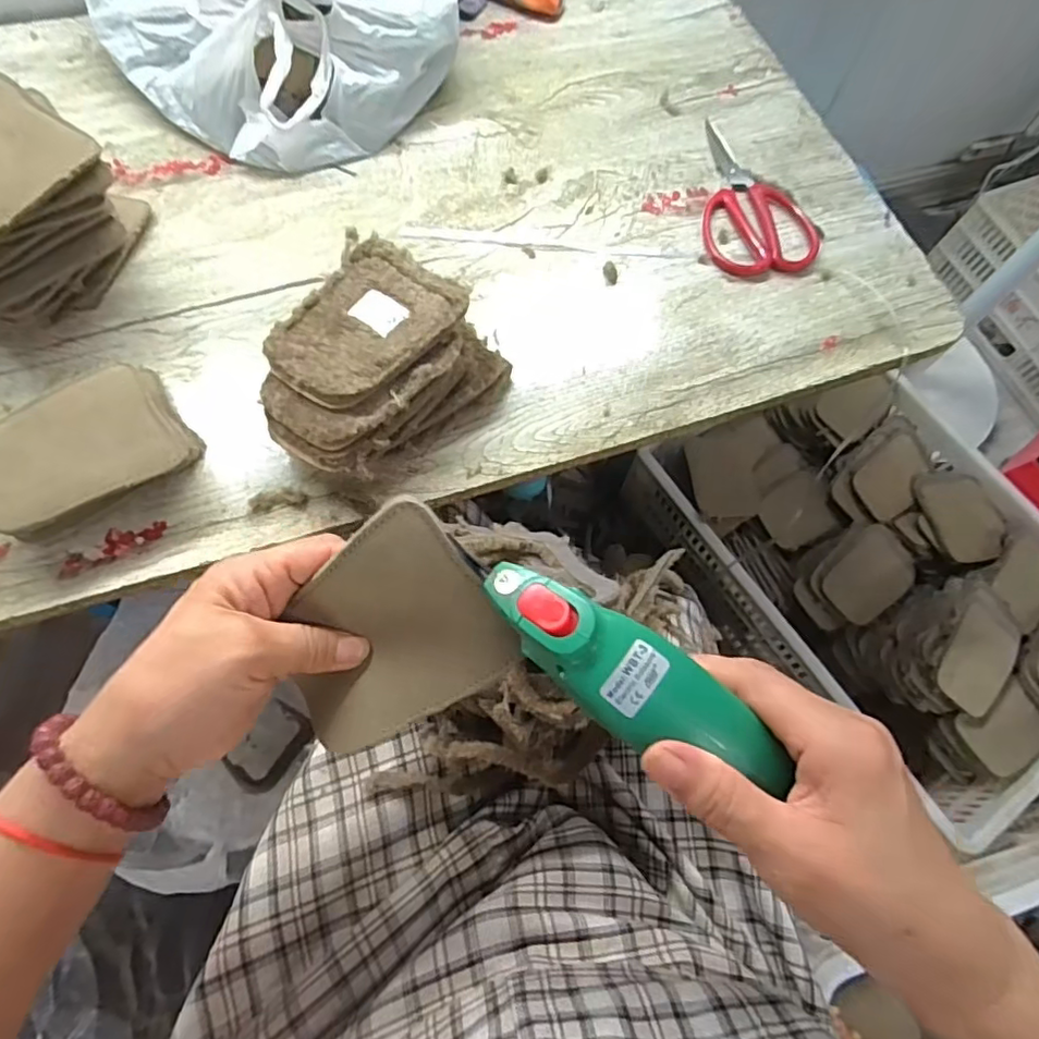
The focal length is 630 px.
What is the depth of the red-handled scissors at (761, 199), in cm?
58.1
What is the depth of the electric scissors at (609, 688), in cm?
24.2
